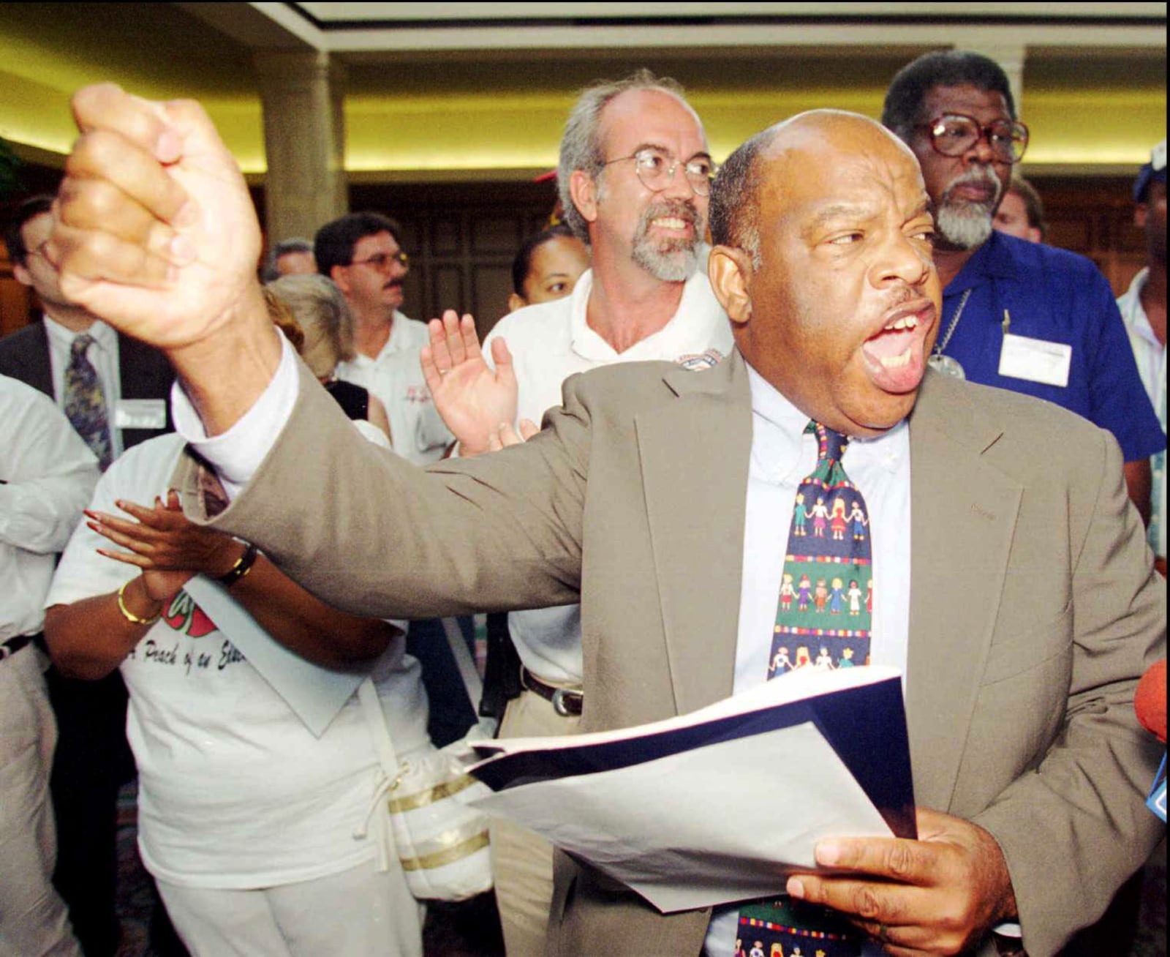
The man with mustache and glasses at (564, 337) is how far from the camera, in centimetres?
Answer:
189.0 cm or so.
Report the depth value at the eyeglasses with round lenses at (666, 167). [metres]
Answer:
The eyeglasses with round lenses at (666, 167) sits about 1.914 m away.
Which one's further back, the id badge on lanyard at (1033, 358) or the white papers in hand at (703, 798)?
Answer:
It would be the id badge on lanyard.
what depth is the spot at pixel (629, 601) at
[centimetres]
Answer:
Roughly 130.3 cm from the viewpoint.
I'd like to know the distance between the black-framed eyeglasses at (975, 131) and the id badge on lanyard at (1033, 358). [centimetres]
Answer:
It comes to 28.8 cm.
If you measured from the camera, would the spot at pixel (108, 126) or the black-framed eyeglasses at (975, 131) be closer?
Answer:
The spot at pixel (108, 126), I think.
